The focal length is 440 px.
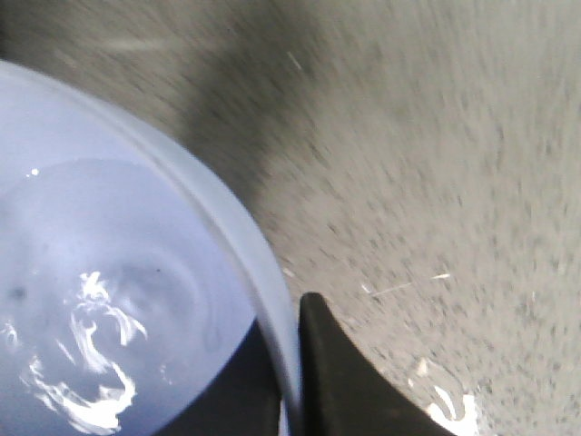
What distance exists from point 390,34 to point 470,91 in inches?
1.71

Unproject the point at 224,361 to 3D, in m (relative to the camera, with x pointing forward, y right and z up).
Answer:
(0.143, -0.022, -0.049)

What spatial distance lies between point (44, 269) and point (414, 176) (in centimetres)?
15.1

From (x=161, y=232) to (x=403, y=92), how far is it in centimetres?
12.4

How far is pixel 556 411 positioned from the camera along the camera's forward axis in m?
0.201

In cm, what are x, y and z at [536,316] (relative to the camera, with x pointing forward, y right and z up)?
(19.9, 10.8, -4.8)

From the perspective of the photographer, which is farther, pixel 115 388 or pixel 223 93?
pixel 223 93

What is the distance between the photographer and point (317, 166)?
0.675ft

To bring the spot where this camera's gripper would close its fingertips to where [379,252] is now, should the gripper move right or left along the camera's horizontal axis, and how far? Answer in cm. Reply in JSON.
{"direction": "right", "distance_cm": 3.9}

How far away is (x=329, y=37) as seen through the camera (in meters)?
0.202

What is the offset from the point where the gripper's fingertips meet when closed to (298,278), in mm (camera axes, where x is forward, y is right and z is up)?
(91, 1, -1)

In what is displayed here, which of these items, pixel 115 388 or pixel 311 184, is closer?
pixel 115 388

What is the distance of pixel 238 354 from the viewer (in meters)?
0.085

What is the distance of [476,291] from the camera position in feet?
0.661

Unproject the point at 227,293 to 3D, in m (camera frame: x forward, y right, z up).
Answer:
(0.142, -0.021, -0.027)

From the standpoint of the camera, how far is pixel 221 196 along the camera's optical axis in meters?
0.126

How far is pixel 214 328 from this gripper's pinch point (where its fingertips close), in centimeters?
3.9

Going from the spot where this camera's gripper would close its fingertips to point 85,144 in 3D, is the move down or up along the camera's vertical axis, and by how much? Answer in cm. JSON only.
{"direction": "up", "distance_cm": 5.0}

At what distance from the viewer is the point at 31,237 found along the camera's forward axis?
142 mm

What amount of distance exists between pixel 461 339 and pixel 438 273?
0.104 ft

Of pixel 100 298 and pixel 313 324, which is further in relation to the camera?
pixel 100 298

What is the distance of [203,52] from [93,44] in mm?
55

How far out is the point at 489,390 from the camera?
20.3cm

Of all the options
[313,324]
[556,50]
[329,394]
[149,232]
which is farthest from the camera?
[556,50]

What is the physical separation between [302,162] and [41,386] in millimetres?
132

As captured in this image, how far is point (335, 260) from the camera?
20.7 centimetres

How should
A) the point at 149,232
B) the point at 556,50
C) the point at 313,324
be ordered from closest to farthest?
1. the point at 313,324
2. the point at 149,232
3. the point at 556,50
